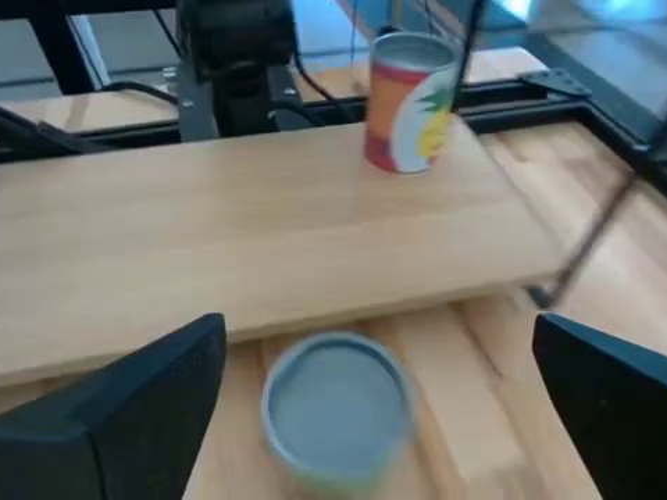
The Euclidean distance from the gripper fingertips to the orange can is 23.6 centimeters.
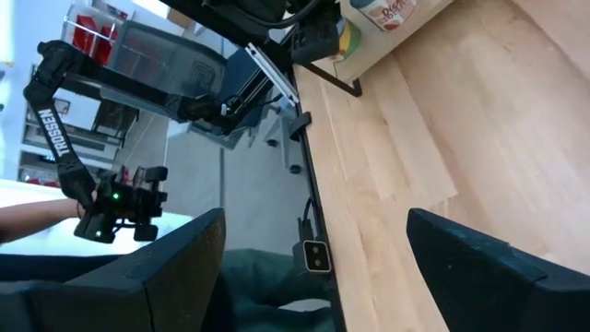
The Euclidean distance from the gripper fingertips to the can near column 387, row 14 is 35.0 centimeters.
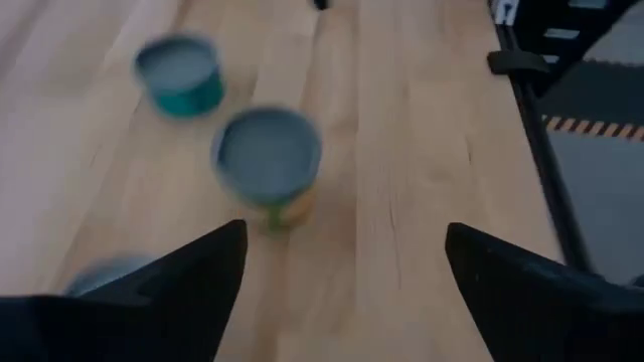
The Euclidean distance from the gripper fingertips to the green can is 10.1 centimeters.
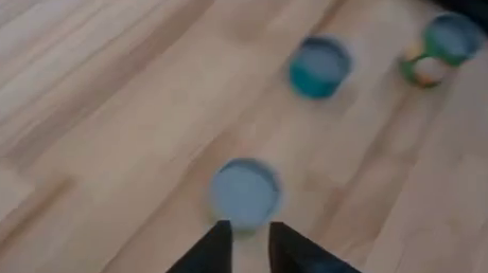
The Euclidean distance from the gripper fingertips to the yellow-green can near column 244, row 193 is 19.4 centimeters.
